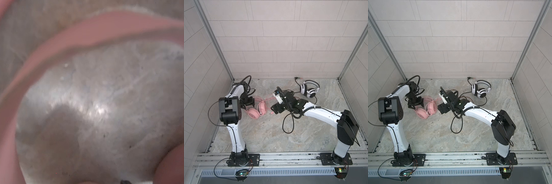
### depth from camera for the point at <110, 92>
(in cm) Return JSON.
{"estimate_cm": 11.2}

### how far between the point at <131, 174> and the point at <66, 18>
(in cm) Return JSON.
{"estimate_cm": 14.3}

### What distance is the point at <177, 84> from the camera at, in cm? Return JSON.
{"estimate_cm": 12.3}

